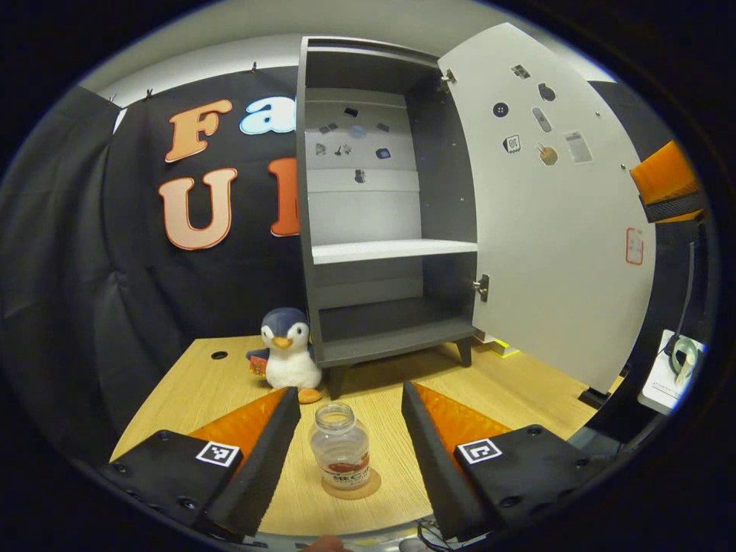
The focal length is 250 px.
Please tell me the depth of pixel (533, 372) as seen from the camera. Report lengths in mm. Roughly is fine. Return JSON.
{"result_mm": 453}
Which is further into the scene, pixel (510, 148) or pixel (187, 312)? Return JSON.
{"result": "pixel (187, 312)"}
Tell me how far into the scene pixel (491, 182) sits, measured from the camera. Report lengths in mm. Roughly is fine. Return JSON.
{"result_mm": 401}
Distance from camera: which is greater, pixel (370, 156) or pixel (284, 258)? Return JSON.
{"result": "pixel (284, 258)"}
